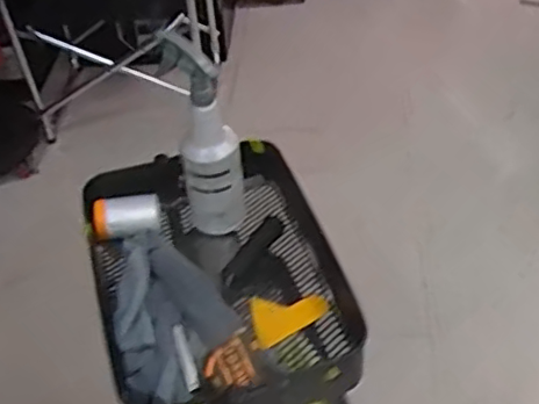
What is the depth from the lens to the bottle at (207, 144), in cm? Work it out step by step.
Edges: (184, 36), (223, 235)
Real size across the line of sight ≈ 29.1 cm
Size in pixels = √((223 - 184)² + (235 - 36)²) = 203 px
Focal length ≈ 690 px
Depth = focal length × real size / size in pixels = 690 × 29.1 / 203 = 98.9 cm
